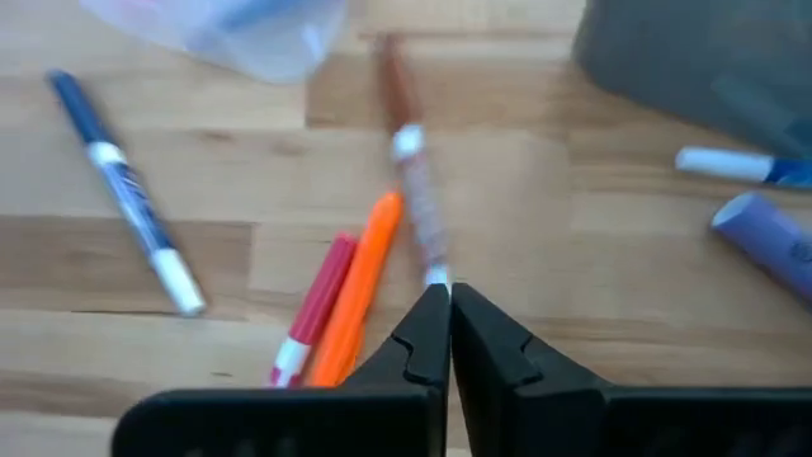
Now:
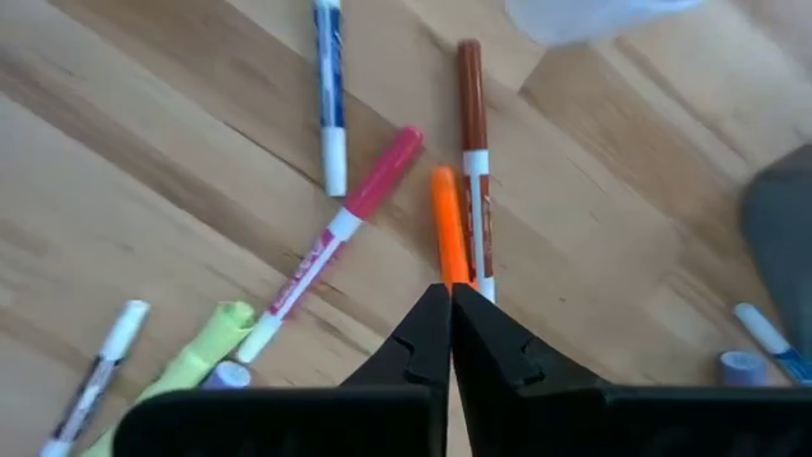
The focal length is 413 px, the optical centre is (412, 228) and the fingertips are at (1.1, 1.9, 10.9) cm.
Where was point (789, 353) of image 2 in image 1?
[781, 167]
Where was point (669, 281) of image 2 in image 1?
[579, 184]
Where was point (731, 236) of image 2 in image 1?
[602, 104]
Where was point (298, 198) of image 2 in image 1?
[162, 337]
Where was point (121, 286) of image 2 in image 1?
out of view
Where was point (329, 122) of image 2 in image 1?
[150, 251]
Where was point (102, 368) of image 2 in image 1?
out of view
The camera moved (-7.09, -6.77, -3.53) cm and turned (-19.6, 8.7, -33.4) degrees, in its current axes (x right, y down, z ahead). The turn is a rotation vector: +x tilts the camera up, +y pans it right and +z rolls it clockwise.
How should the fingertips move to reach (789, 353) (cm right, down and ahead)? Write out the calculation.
Match in image 1: (781, 167)
Lens distortion: small
Without the rotation = (781, 167) rotated by (19.6, -8.7, 33.4) degrees = (703, 222)
Shift in y = 222 - 353 = -131 px
Pixels from centre = 222 - 228 = -6 px
Depth = (focal length * move down - pixels from centre * move ahead) / shift = (413 * (-6.77) - (-6) * (-3.53)) / (-131) = (-2796.01 - 21.18) / (-131) = -2817.19 / (-131) = 21.5 cm
Right of the camera ~ 19.9 cm
Down from the camera ~ 6.6 cm
Offset = (right, down, depth) - fingertips = (19.9, 6.6, 21.5) - (1.1, 1.9, 10.9) = (18.8, 4.7, 10.6) cm
Between the fingers? no
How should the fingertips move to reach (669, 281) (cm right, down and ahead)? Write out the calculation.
Match in image 1: (579, 184)
Lens distortion: small
Without the rotation = (579, 184) rotated by (19.6, -8.7, 33.4) degrees = (557, 131)
Shift in y = 131 - 281 = -150 px
Pixels from centre = 131 - 228 = -97 px
Depth = (focal length * move down - pixels from centre * move ahead) / shift = (413 * (-6.77) - (-97) * (-3.53)) / (-150) = (-2796.01 - 342.41) / (-150) = -3138.42 / (-150) = 20.9 cm
Right of the camera ~ 13.2 cm
Down from the camera ~ 2.7 cm
Offset = (right, down, depth) - fingertips = (13.2, 2.7, 20.9) - (1.1, 1.9, 10.9) = (12.1, 0.8, 10.0) cm
Between the fingers? no
